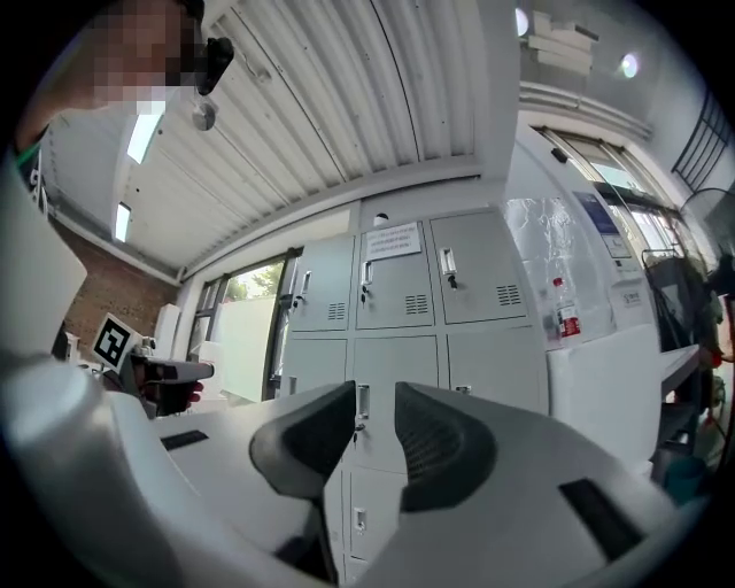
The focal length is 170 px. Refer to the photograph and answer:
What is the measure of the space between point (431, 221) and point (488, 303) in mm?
385

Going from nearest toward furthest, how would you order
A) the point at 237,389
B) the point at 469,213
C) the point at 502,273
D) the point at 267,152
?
1. the point at 502,273
2. the point at 469,213
3. the point at 267,152
4. the point at 237,389

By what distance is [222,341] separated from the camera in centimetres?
209.7

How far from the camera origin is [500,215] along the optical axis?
542mm

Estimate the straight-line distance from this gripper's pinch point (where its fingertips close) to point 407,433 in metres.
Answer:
0.044

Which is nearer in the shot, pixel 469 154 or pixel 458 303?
pixel 458 303

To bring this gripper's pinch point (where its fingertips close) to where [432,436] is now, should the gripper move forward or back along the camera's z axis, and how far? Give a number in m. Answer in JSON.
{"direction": "back", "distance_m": 0.040}

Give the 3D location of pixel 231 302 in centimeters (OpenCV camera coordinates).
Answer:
(-223.4, 7.6, 232.1)

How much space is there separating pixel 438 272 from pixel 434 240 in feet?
0.449

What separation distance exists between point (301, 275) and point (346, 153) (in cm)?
126.9

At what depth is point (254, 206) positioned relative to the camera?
5.639ft

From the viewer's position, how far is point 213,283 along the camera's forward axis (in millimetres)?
2774

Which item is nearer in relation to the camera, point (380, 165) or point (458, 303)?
point (458, 303)

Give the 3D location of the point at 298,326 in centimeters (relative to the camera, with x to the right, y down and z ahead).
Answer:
(-30.3, 11.9, 67.8)

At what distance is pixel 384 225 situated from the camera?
2.329 ft

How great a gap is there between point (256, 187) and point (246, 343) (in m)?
1.854

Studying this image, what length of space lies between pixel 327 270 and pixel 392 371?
0.480 m

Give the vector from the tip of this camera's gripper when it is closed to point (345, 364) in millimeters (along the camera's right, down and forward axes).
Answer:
(-82, 171, 449)

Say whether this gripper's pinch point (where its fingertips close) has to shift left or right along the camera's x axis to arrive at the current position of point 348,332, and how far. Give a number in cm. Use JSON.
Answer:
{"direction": "left", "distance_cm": 7.3}

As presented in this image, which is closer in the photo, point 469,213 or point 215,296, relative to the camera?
point 469,213

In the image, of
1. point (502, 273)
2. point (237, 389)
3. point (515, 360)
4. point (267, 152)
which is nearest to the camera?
point (515, 360)

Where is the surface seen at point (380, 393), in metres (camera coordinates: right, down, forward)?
(0.027, 0.289, 0.485)

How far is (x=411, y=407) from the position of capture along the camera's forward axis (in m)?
0.088

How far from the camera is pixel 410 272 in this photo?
1.945ft

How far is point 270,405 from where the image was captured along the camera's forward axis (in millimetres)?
65

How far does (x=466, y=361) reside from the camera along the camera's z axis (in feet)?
1.431

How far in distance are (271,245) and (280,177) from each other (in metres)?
0.843
